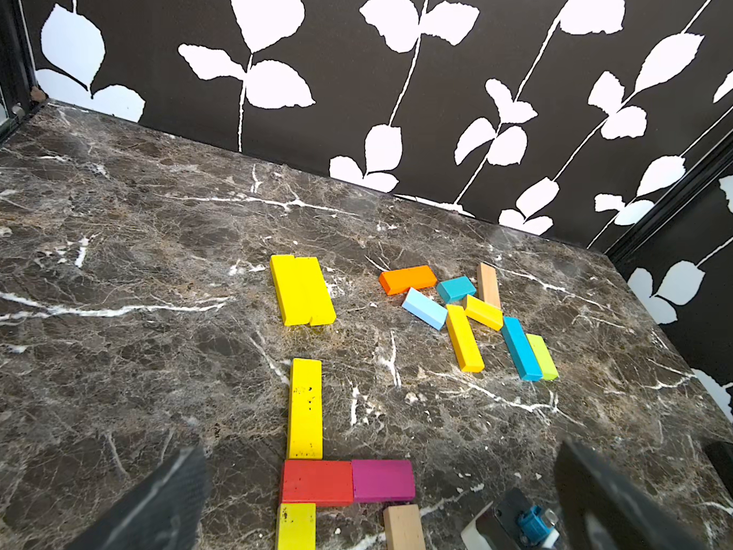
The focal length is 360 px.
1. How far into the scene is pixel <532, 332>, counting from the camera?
0.570 m.
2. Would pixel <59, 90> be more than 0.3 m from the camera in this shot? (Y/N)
Y.
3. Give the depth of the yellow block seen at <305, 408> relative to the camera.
0.348 m.
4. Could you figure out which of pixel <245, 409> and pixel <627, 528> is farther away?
Pixel <245, 409>.
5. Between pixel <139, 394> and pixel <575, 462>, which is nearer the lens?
Pixel <575, 462>.
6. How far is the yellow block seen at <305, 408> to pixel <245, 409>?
0.055 m.
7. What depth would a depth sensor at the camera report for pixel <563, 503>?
0.094 m.
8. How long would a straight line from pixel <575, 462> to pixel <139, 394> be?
0.341 m.
